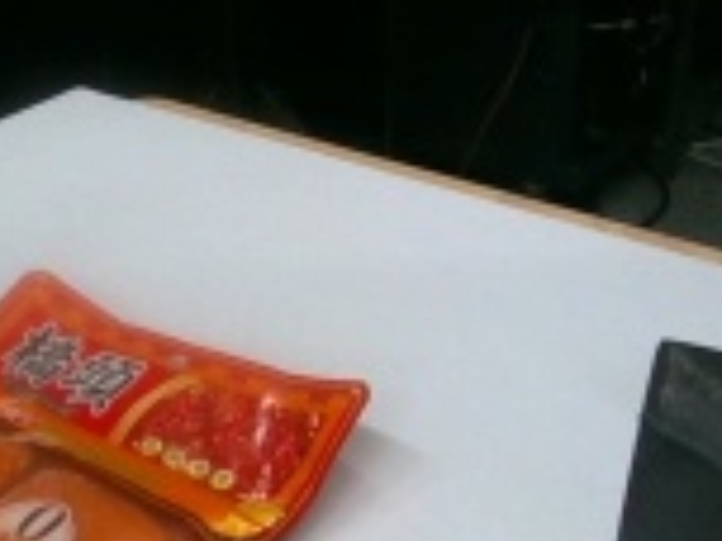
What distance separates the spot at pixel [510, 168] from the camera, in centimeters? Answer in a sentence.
It's roughly 180.9cm from the lens.
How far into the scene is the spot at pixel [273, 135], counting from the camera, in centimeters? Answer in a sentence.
The camera is 66.1cm from the spot at pixel [273, 135].
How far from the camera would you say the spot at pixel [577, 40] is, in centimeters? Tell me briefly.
170.8cm.
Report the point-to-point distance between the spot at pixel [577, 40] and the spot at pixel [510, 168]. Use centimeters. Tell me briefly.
Best guess: 22.4cm.
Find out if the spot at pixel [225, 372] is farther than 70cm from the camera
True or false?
false
